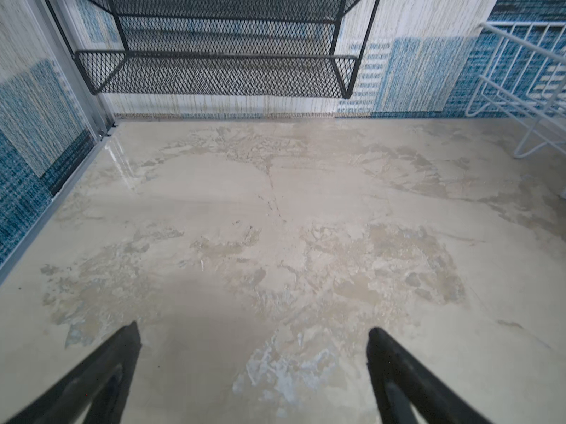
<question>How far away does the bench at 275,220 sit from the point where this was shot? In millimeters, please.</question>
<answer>approx. 262 millimeters</answer>
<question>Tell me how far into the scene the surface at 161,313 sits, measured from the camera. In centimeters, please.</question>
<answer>approx. 18.9 centimeters</answer>
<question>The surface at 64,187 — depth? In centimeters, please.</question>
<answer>approx. 26.8 centimeters</answer>
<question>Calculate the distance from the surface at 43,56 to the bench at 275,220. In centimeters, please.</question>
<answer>approx. 38.1 centimeters</answer>
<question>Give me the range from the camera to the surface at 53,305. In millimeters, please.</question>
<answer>approx. 183 millimeters</answer>
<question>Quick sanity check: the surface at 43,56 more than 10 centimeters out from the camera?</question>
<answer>yep</answer>
